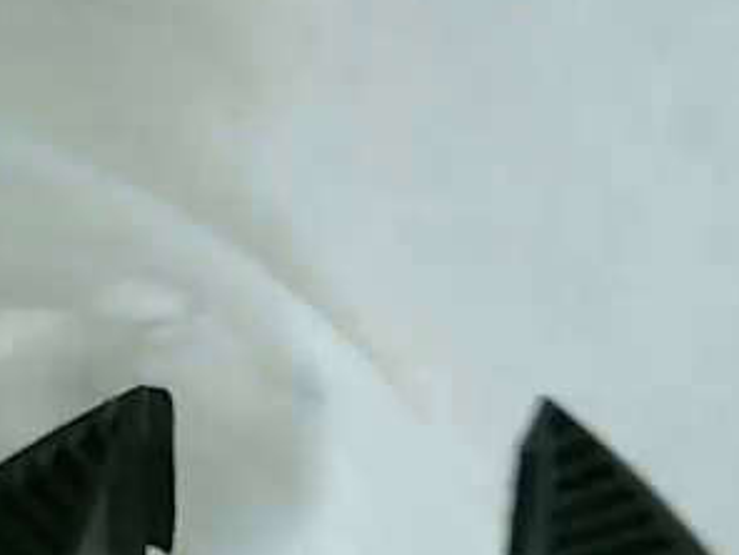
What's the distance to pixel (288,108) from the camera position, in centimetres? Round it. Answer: It's roughly 19 centimetres from the lens.
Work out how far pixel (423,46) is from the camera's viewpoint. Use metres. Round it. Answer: Roughly 0.19 metres.
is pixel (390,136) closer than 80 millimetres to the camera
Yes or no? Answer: No
